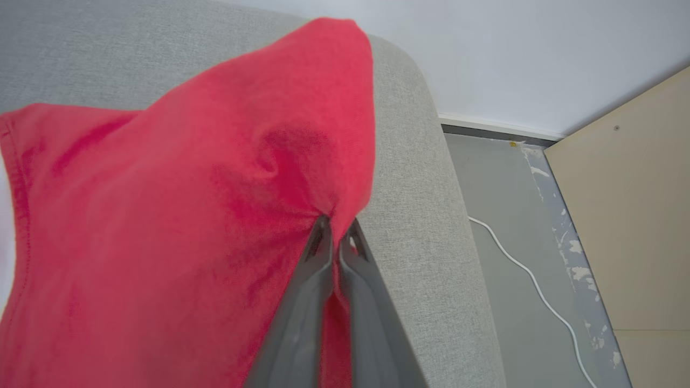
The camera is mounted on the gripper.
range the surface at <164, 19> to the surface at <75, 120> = 0.13 m
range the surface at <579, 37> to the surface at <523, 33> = 0.12 m
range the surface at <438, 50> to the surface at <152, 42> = 0.51 m
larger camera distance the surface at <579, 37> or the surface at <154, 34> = The surface at <579, 37>
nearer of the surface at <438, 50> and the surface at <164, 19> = The surface at <164, 19>
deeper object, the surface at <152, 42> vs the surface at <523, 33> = The surface at <523, 33>
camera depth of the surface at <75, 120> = 0.16 m
